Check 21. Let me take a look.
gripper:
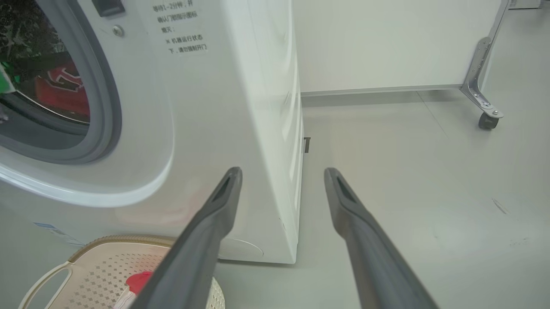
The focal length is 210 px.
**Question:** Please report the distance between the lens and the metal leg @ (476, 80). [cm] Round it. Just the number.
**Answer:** 73

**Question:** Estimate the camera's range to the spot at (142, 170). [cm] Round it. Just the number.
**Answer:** 27

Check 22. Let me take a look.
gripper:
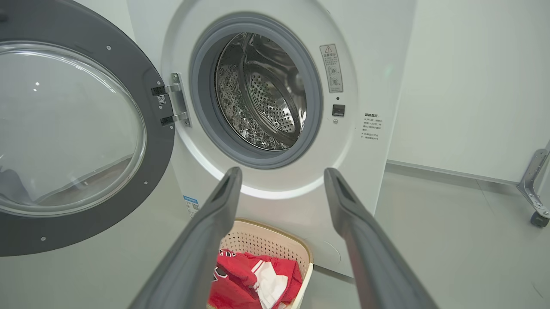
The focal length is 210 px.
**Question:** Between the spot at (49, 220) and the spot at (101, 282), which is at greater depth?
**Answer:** spot at (101, 282)

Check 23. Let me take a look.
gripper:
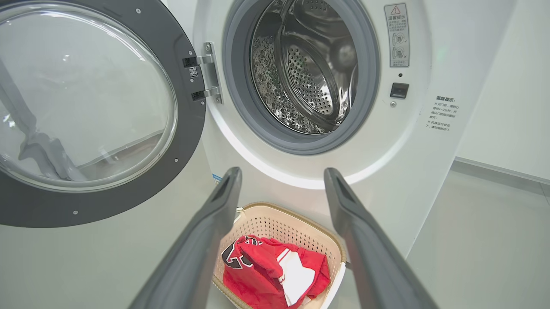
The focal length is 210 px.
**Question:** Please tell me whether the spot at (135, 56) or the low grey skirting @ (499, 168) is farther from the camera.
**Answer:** low grey skirting @ (499, 168)

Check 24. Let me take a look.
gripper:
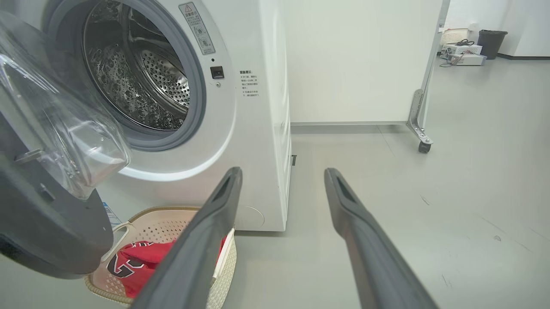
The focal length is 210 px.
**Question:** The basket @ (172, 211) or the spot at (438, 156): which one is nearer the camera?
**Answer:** basket @ (172, 211)

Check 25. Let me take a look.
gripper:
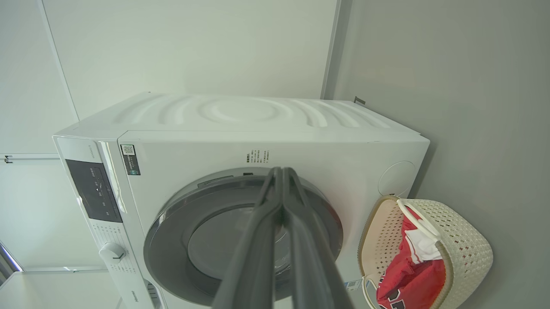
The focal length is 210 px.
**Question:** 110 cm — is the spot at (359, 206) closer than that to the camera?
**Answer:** yes

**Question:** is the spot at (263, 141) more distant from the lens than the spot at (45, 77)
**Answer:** no

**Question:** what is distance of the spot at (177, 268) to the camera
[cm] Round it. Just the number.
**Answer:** 50

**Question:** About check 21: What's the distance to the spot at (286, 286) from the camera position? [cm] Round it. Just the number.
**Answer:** 41

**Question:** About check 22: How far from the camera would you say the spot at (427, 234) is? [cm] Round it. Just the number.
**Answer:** 71

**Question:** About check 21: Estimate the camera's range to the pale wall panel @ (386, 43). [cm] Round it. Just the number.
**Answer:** 70

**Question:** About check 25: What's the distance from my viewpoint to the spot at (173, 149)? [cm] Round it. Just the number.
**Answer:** 40

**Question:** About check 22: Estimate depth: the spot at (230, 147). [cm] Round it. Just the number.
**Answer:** 54

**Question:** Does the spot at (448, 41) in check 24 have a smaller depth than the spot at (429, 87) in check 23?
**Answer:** no

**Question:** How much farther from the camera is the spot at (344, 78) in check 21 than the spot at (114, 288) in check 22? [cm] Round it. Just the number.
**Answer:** 22

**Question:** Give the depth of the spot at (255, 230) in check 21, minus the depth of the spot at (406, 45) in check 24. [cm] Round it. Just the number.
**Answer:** -53

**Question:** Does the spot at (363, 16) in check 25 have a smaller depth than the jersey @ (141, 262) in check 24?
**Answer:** no

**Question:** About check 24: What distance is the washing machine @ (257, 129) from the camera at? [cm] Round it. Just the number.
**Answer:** 41

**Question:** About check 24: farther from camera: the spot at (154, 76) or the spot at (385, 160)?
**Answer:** spot at (385, 160)

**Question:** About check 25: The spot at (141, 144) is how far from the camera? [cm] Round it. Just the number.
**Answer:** 39

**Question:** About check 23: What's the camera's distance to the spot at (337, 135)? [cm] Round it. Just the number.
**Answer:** 39

